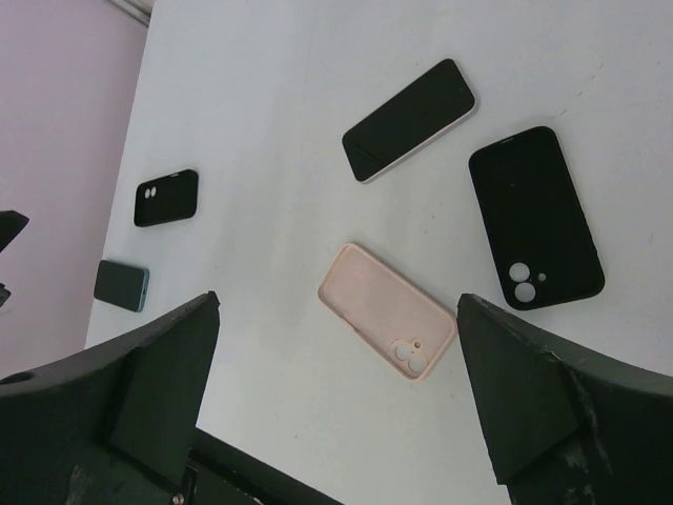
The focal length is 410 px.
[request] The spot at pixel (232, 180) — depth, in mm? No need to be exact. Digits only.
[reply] 576
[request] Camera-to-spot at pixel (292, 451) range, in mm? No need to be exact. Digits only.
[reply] 456
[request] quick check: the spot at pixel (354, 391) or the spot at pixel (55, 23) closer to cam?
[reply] spot at pixel (354, 391)
